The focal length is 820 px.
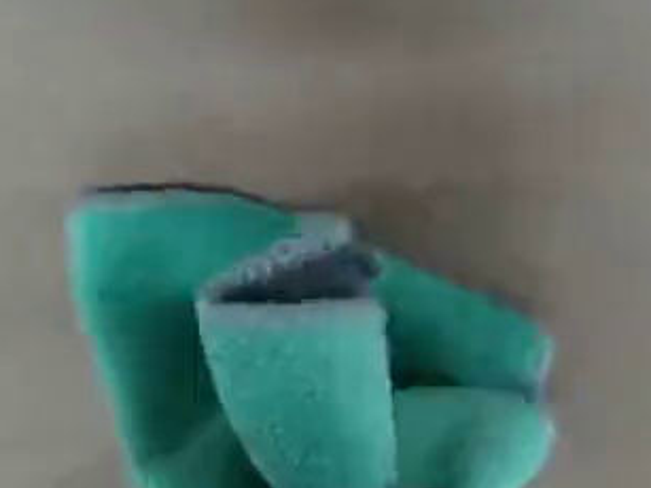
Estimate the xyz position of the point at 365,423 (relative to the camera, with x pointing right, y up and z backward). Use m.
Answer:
(0.007, -0.029, -0.132)

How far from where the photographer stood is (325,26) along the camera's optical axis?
0.206 meters

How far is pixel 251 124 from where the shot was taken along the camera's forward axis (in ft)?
0.720

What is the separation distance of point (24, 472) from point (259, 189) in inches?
5.34

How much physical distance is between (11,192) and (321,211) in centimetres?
8.6

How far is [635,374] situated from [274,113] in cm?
13.3

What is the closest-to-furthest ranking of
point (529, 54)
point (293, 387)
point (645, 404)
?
point (293, 387) → point (529, 54) → point (645, 404)

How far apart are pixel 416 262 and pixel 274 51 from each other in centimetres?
7.0

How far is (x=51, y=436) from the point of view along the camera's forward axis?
276 mm

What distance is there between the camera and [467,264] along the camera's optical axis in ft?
0.759

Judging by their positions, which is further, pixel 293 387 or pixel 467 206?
pixel 467 206

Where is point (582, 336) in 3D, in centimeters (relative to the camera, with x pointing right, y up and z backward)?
(7.7, -2.8, -23.8)

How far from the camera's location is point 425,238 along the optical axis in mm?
229

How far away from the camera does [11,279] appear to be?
0.817 ft

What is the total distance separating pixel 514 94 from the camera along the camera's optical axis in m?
0.208

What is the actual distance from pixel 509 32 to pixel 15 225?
146 mm

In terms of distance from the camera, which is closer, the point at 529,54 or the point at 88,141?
the point at 529,54

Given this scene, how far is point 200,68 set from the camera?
0.703 feet

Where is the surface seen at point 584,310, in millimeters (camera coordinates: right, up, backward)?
(76, -20, -234)

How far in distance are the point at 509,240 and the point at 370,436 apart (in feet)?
0.358

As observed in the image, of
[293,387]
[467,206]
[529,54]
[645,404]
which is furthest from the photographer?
[645,404]

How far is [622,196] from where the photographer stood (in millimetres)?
217

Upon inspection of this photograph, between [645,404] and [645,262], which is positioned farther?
[645,404]
